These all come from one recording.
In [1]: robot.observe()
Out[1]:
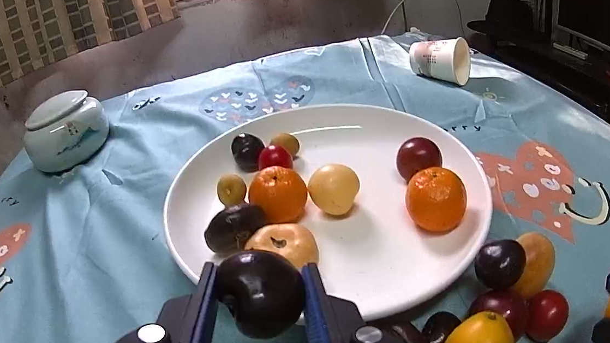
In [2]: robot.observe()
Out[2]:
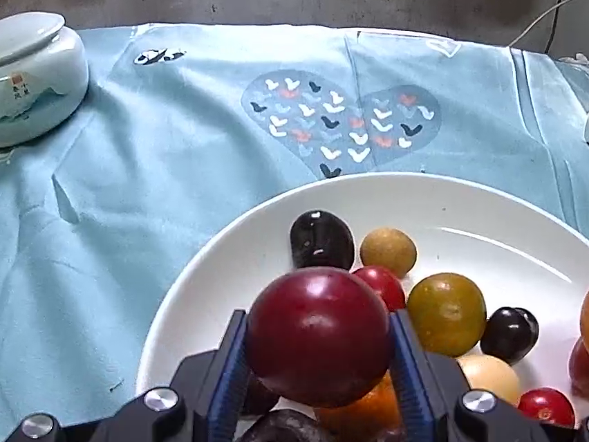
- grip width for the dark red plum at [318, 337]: 3.6 cm
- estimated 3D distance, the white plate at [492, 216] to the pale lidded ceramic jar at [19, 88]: 34.0 cm
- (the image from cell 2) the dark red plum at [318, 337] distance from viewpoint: 9.5 cm
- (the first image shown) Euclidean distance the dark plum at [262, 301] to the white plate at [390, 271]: 13.3 cm
